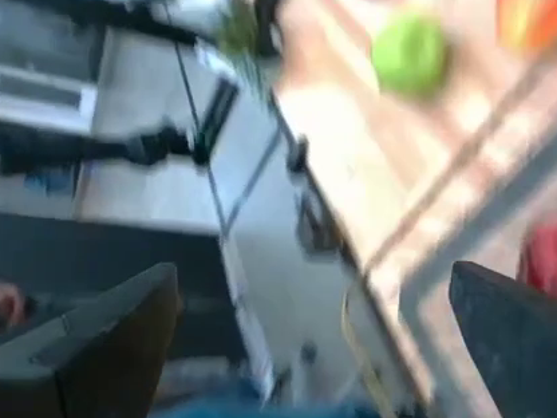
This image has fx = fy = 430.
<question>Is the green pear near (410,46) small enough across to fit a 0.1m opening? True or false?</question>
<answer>True</answer>
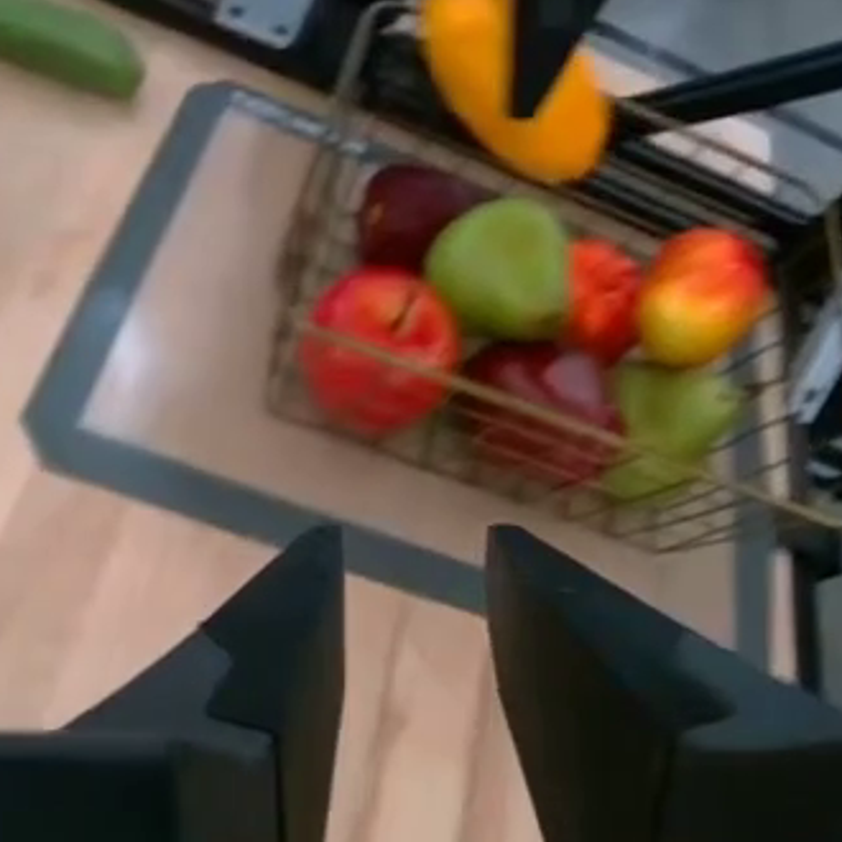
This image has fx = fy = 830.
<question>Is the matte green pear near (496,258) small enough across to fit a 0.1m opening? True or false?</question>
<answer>True</answer>
